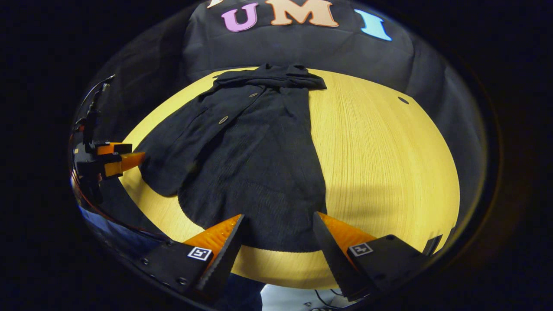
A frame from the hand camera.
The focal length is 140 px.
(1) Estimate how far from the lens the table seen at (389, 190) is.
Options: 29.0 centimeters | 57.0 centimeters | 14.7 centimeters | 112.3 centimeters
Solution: 14.7 centimeters
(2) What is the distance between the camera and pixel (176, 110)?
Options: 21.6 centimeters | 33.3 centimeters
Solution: 33.3 centimeters
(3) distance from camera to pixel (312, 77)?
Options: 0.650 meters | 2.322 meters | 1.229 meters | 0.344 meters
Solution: 0.344 meters
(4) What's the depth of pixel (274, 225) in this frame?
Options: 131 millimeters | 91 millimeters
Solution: 131 millimeters
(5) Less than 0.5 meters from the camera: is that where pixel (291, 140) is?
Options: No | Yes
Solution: Yes
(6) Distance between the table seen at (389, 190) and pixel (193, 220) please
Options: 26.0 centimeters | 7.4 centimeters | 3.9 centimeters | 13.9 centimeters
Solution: 26.0 centimeters
